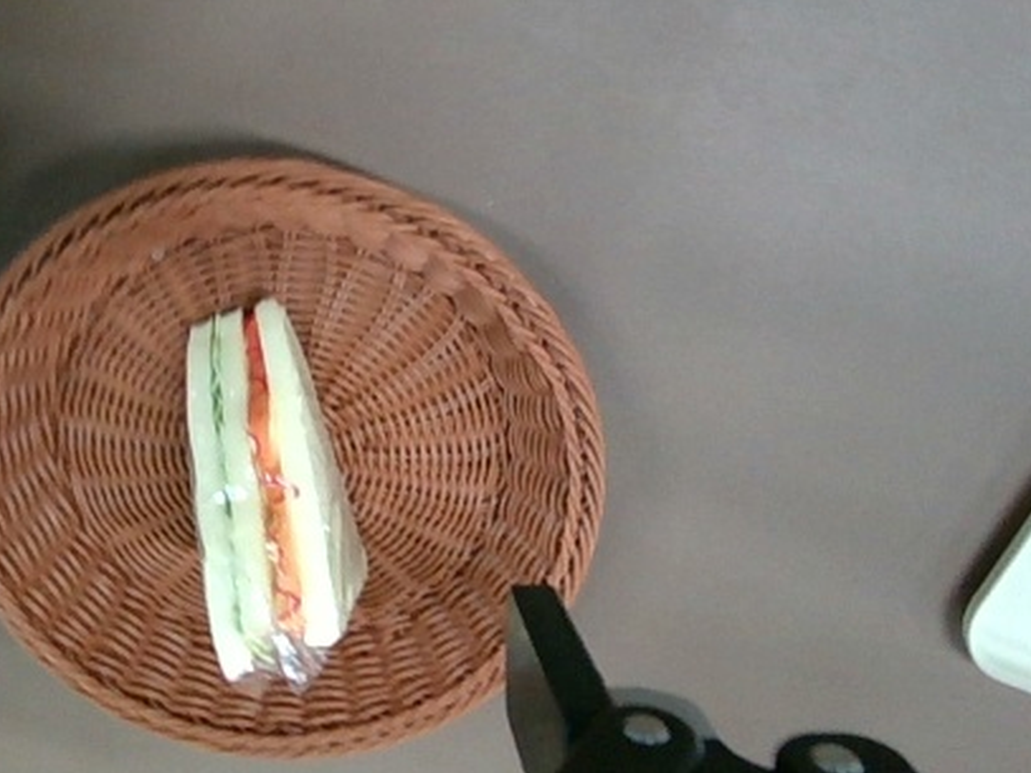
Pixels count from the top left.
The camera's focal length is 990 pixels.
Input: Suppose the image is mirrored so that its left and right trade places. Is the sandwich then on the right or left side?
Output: Right.
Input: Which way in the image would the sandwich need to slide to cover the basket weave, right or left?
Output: Right.
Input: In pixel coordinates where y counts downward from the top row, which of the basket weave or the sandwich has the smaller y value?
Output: The basket weave.
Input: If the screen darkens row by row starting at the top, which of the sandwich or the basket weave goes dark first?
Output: The basket weave.
